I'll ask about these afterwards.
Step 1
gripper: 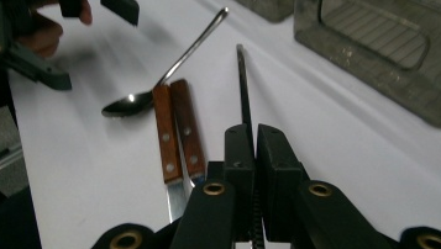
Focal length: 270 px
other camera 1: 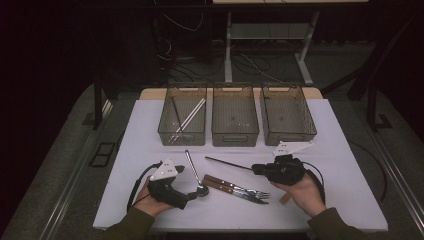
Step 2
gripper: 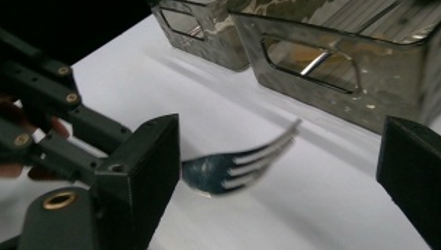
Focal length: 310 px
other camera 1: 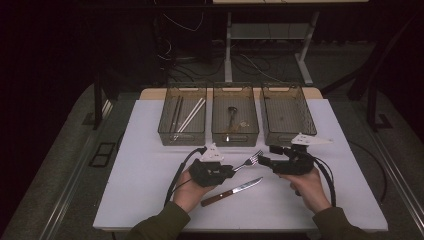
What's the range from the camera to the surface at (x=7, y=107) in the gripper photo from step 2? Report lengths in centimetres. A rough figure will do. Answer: 21 centimeters.
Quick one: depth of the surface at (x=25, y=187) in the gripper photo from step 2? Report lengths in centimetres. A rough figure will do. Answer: Looks like 32 centimeters.
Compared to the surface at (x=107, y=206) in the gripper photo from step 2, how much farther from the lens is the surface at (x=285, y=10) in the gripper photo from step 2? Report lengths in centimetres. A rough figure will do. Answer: 23 centimeters, approximately.
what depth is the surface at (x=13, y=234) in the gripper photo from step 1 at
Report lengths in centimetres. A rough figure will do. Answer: Close to 27 centimeters.
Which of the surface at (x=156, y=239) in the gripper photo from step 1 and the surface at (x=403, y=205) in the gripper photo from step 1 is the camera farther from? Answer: The surface at (x=403, y=205) in the gripper photo from step 1 is further away.
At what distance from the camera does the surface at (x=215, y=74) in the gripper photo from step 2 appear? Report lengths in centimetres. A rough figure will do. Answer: Maybe 33 centimeters.
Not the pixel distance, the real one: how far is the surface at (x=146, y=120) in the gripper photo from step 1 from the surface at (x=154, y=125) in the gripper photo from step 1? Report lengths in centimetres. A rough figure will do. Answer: 1 centimeter
